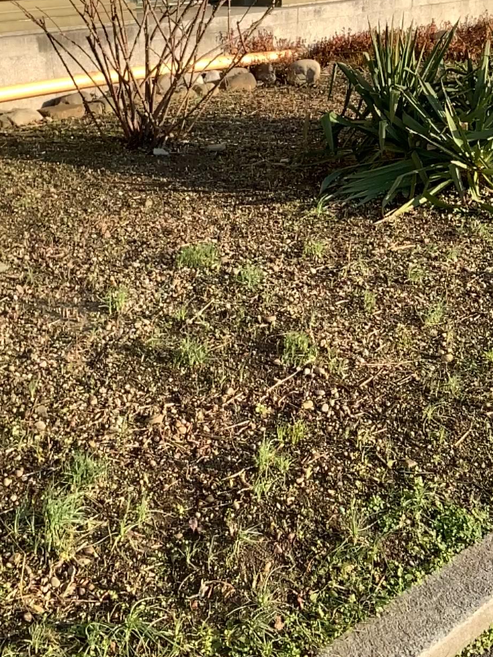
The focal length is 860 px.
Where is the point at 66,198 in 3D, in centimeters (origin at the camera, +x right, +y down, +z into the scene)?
(-94, -68, 446)

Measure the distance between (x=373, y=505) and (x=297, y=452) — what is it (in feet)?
1.00

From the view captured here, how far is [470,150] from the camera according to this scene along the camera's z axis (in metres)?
4.48

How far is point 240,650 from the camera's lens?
6.09ft

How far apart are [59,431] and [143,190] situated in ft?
7.50

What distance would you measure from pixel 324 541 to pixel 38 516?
28.2 inches

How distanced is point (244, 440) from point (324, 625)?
28.3 inches

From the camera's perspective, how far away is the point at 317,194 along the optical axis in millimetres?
4492

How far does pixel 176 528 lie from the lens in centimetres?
218

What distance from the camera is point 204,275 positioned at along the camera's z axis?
11.8 ft

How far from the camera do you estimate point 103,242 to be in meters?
3.91

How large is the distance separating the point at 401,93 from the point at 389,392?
246cm

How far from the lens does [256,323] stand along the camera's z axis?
3215mm

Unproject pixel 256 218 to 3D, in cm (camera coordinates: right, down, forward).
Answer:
(5, -54, 419)

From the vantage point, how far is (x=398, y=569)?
2.08 m

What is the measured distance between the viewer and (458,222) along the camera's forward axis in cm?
409

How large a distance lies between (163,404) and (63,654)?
100 cm

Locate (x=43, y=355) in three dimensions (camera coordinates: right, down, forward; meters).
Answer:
(-0.70, 0.09, 2.98)
